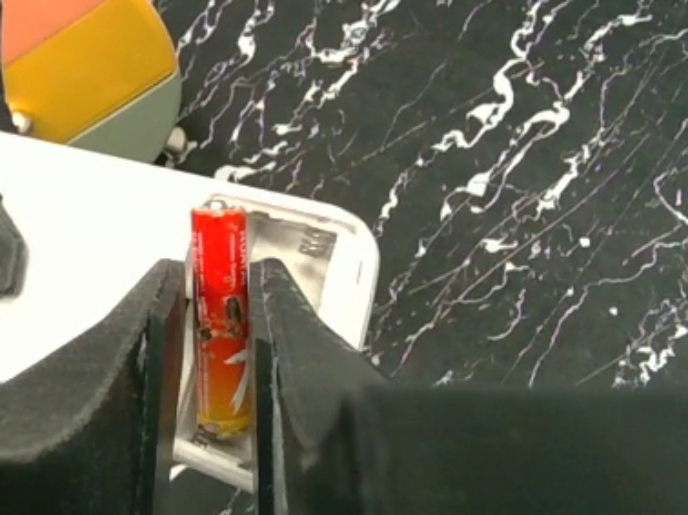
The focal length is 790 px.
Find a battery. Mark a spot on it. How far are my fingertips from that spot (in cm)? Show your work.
Where the fingertips would meet: at (212, 276), depth ~ 14.9 cm
Battery: at (217, 221), depth ~ 13.9 cm
Ahead = object depth - fingertip depth = 13.9 - 14.9 = -1.0 cm
Right of the fingertips ~ 0.1 cm
Down from the fingertips ~ -1.1 cm
Straight-line distance = sqrt(ahead**2 + right**2 + down**2) = sqrt((-1.0)**2 + 0.1**2 + (-1.1)**2) = 1.5 cm
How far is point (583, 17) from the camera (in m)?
0.591
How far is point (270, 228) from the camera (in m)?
0.152
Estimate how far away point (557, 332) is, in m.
0.473
